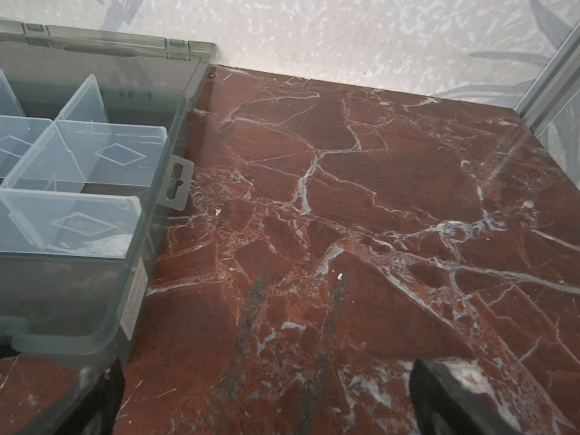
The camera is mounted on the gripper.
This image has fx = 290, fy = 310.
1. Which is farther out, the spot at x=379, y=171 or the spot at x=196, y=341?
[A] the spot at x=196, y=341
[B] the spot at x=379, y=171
B
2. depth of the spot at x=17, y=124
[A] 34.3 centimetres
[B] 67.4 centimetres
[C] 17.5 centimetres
C
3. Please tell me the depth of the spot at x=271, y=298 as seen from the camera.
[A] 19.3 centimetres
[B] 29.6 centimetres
A
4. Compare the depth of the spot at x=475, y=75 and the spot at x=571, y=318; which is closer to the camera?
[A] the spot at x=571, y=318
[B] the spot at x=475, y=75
A
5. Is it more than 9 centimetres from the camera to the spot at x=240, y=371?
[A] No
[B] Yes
B
